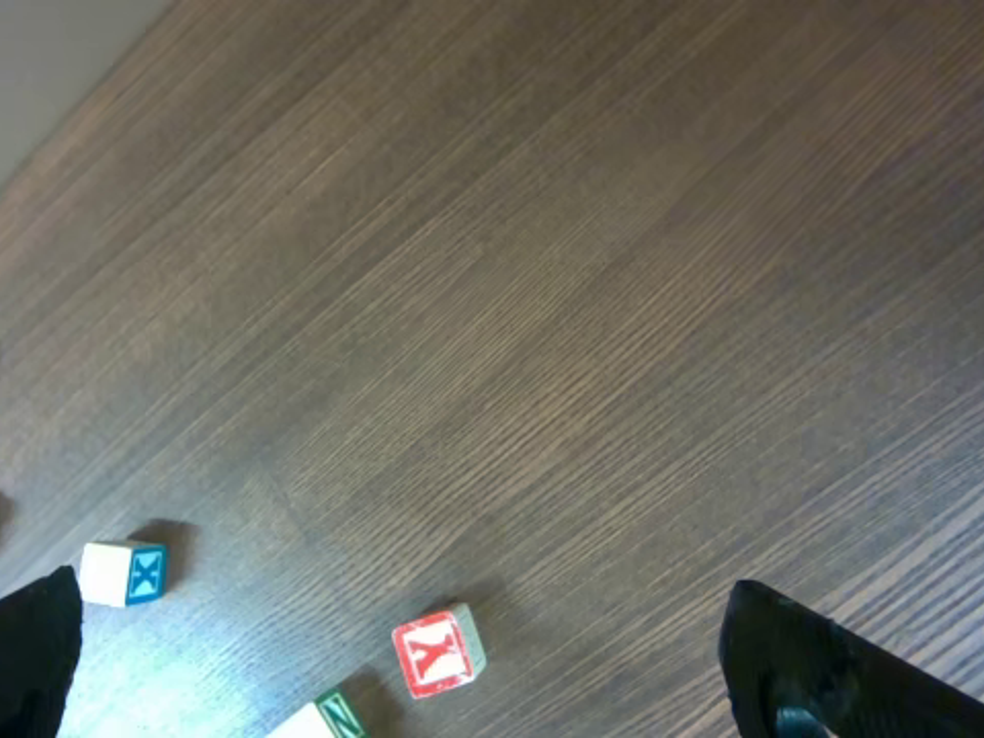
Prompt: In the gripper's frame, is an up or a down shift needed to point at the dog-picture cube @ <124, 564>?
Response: down

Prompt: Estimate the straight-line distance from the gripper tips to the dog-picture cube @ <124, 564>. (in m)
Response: 0.294

